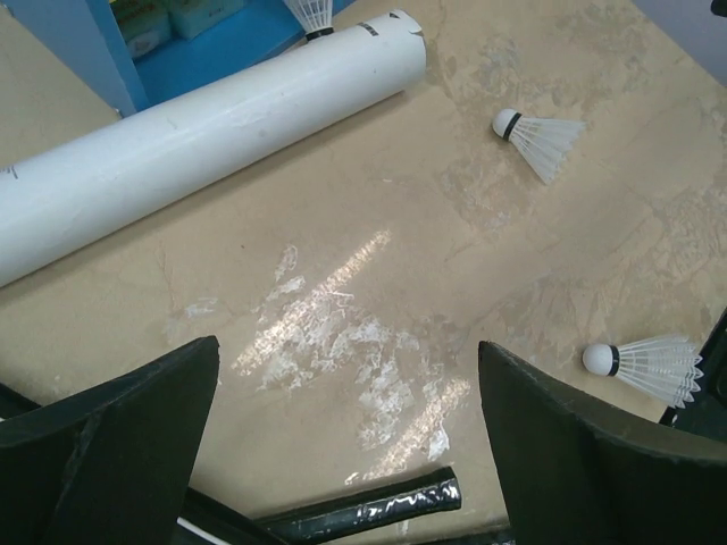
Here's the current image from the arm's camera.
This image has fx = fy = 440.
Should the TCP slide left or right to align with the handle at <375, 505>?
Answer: Right
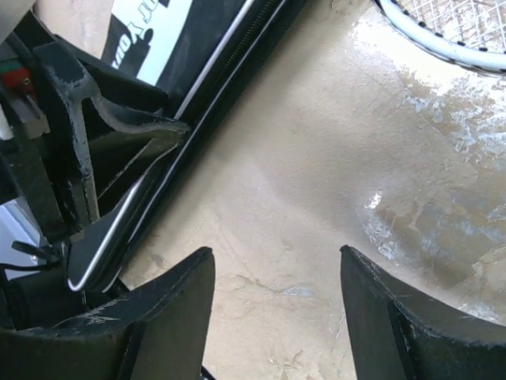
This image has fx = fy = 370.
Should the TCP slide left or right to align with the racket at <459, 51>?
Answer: Right
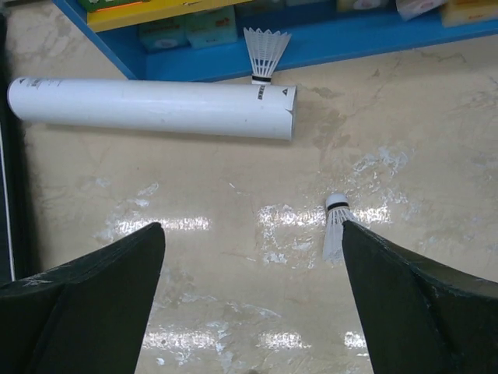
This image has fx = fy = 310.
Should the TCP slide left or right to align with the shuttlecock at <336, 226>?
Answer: Right
